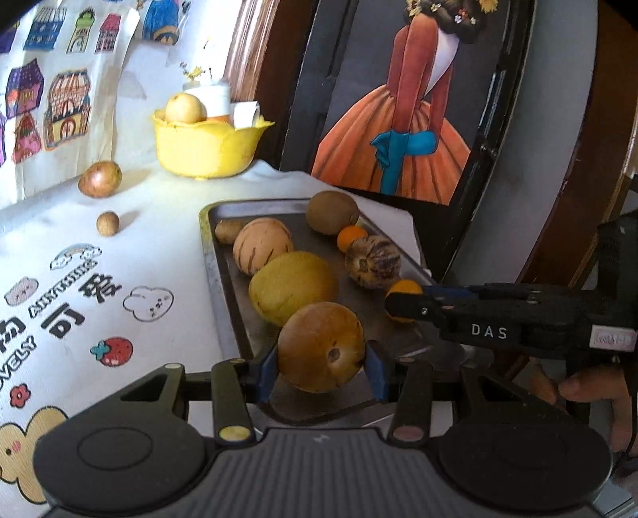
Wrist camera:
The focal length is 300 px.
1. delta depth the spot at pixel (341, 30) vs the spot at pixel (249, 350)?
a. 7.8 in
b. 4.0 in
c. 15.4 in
c
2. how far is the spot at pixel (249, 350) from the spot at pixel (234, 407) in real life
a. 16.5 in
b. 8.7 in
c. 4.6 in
c
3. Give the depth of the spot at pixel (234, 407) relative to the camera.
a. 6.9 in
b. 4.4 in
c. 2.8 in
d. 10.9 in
c
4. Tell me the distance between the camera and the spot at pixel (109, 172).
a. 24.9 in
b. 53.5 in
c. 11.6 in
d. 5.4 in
c
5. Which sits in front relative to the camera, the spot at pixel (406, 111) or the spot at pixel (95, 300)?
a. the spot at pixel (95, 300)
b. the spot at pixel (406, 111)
a
